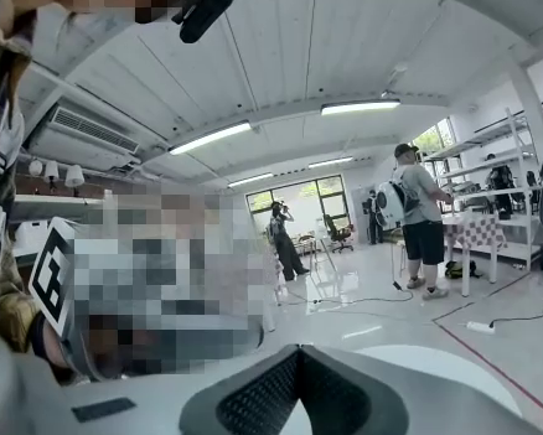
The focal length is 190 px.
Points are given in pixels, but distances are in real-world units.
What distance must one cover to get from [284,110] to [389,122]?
7.720 ft

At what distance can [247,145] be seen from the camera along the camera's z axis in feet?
12.170

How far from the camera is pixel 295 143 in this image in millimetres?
3966

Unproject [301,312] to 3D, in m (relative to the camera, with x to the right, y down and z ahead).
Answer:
(0.336, 1.117, 1.990)

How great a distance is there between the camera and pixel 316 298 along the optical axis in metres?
2.307

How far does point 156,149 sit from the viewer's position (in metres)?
2.889

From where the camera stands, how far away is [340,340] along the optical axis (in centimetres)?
128.5

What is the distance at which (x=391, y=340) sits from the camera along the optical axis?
3.472 ft

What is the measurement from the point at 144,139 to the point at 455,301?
14.320 ft

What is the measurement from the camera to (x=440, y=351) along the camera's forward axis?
26.3 centimetres

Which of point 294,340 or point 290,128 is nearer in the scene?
point 294,340

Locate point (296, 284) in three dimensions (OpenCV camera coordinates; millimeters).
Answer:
(423, 1154, 3072)

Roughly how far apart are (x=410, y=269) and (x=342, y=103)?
2.289m

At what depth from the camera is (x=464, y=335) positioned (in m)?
0.741

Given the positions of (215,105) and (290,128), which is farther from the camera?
(290,128)

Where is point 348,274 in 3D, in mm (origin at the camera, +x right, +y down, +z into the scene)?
(1307, 951, 2885)

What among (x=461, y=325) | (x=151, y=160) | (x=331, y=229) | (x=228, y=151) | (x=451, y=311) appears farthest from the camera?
(x=331, y=229)

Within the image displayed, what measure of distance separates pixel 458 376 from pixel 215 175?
15.867 feet

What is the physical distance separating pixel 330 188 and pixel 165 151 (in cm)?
375.4

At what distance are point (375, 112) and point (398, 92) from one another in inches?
22.96

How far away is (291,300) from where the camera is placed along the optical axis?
95.40 inches

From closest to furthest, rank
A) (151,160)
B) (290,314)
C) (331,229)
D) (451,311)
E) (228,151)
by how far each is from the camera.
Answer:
(451,311), (290,314), (151,160), (228,151), (331,229)

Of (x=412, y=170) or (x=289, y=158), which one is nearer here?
(x=412, y=170)
